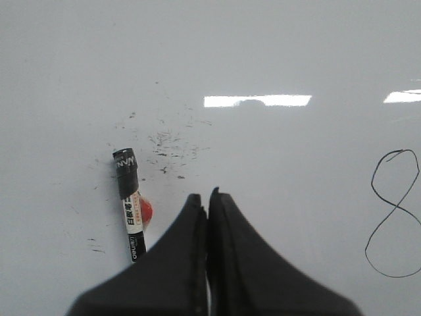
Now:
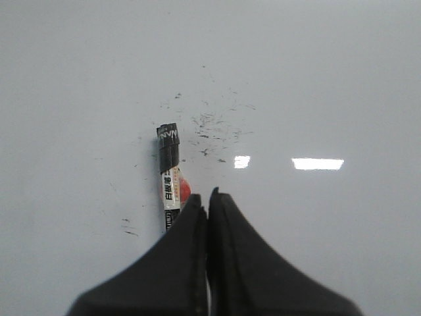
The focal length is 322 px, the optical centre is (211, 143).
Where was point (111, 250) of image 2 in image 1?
[81, 267]
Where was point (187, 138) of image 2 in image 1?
[145, 158]
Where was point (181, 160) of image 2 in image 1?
[141, 180]
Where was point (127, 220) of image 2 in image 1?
[93, 239]
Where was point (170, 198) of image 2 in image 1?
[132, 223]
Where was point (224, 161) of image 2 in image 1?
[184, 177]
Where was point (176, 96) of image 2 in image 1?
[131, 115]
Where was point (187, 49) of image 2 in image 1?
[138, 64]
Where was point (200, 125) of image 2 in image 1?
[158, 144]
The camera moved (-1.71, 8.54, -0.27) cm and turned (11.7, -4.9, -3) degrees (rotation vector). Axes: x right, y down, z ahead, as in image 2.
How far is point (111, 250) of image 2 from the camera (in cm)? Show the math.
In image 1: (81, 267)
Lens distortion: small
Without the rotation = (81, 267) rotated by (-11.7, 4.9, 3) degrees = (92, 337)
Shift in y = 337 - 250 = 87 px
Pixels from centre = 337 - 143 = 194 px
Depth = (focal length * move down - pixels from centre * move ahead) / shift = (322 * 8.54 - 194 * (-0.27)) / 87 = (2749.88 - (-52.38)) / 87 = 2802.26 / 87 = 32.2 cm
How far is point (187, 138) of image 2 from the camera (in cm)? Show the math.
In image 1: (145, 158)
Lens distortion: small
Without the rotation = (145, 158) rotated by (-11.7, 4.9, 3) degrees = (169, 222)
Shift in y = 222 - 138 = 84 px
Pixels from centre = 222 - 143 = 79 px
Depth = (focal length * move down - pixels from centre * move ahead) / shift = (322 * 8.54 - 79 * (-0.27)) / 84 = (2749.88 - (-21.33)) / 84 = 2771.21 / 84 = 33.0 cm
